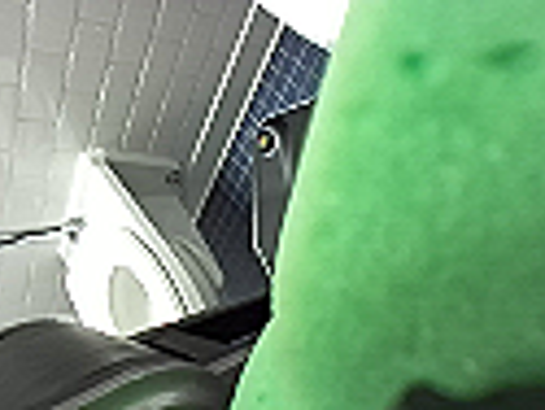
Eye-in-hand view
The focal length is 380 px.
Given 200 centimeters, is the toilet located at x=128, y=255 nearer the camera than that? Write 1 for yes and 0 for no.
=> 1
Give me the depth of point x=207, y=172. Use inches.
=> 50.1 inches
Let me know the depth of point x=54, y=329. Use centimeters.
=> 26.0 centimeters
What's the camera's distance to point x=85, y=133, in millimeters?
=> 951 millimeters
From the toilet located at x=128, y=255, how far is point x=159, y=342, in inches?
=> 24.8 inches
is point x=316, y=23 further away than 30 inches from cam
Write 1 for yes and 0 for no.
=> 0
